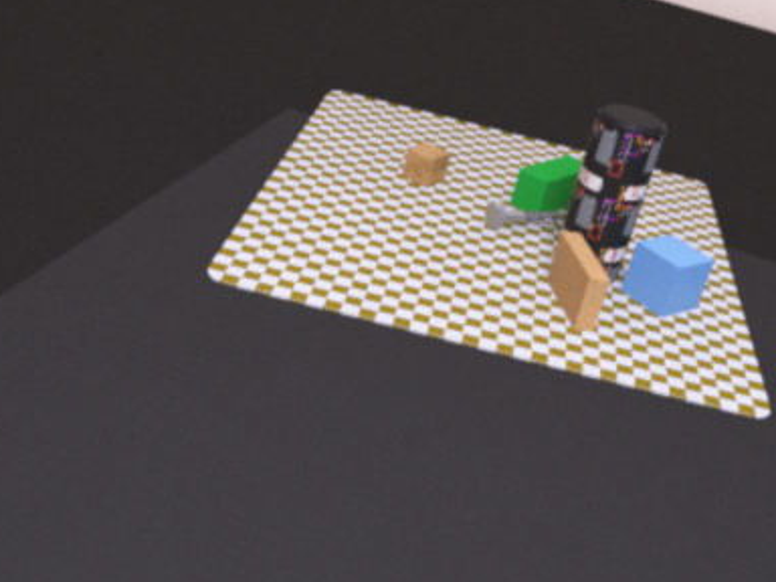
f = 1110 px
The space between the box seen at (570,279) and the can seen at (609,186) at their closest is 0.5 cm.
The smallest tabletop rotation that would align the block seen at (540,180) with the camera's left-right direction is 48°.
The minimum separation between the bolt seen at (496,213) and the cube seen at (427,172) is 6.5 cm.
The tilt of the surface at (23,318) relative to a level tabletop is 0°.
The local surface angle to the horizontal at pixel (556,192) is 89°.
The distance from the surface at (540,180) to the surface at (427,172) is 9.8 cm.
